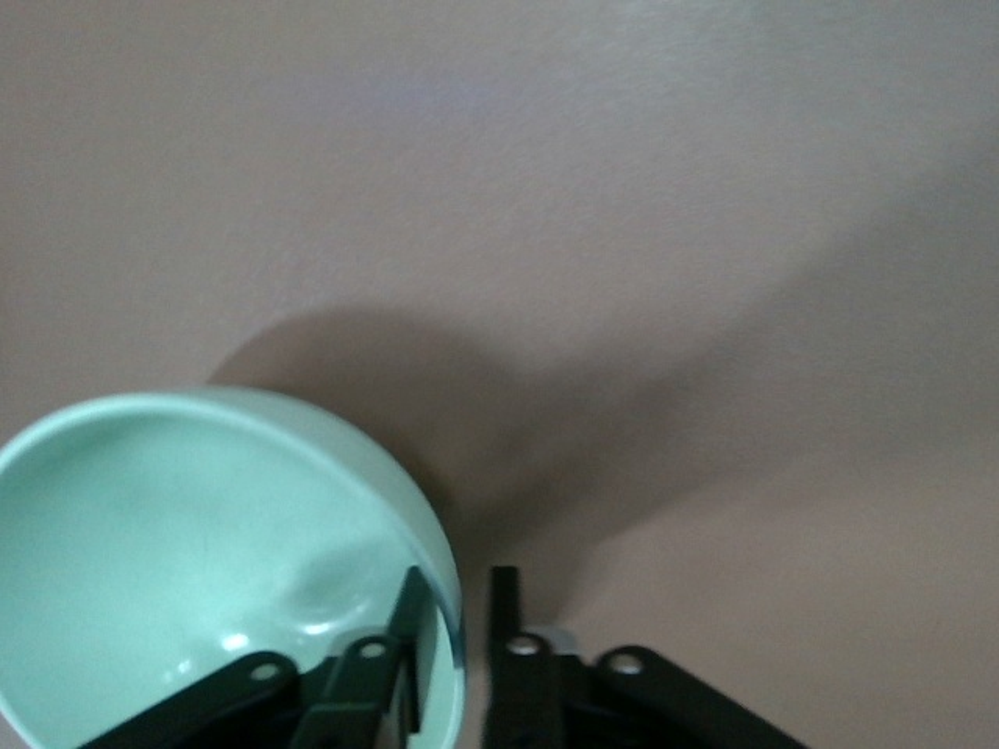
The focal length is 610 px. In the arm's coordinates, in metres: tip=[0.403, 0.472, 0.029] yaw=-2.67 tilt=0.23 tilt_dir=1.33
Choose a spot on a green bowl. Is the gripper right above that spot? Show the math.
Green bowl: at (189, 531)
Spot straight below the gripper: (463, 596)
Gap right in the image ~ -0.088 m
Gap up in the image ~ 0.007 m
Image right, in the arm's axes = (cos(yaw), sin(yaw)) = (cos(-2.67), sin(-2.67)) = (-0.891, -0.454)
Image up, in the arm's axes = (-sin(yaw), cos(yaw)) = (0.454, -0.891)
Move = gap right * image right + gap up * image up = -0.088 * (-0.891, -0.454) + 0.007 * (0.454, -0.891) = (0.082, 0.034) m
Target = tip + move = (0.403, 0.472) + (0.082, 0.034) = (0.485, 0.506) m
Length of the move = sqrt(0.082**2 + 0.034**2) = 0.089 m
Lined up (within 0.02 m)? 0.089 >= 0.02, so no
